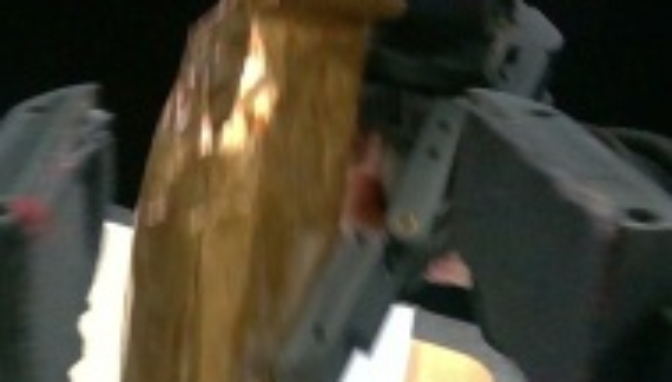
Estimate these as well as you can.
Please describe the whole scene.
A tall, shiny, gold-brown object stands left of centre, with dark grey mechanical parts on both sides of it and a small red mark on the left part. Behind them the top of the view is black, while white and pale tan areas show near the bottom. The image is blurry, so it is hard to tell exactly what the gold-brown object is.

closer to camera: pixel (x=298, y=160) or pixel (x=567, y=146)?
Between pixel (x=298, y=160) and pixel (x=567, y=146), the lens is nearest to pixel (x=567, y=146).

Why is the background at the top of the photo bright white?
It isn't white; it's black.

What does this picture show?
A blurry close-up shows a shiny, gold-brown object among dark grey mechanical parts, which look like a gripper, against a black background.

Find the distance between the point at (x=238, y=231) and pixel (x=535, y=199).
In the real scene, the point at (x=238, y=231) and pixel (x=535, y=199) are separated by 7.0 centimetres, point to point.

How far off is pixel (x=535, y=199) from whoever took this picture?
The depth of pixel (x=535, y=199) is 8.9 centimetres.

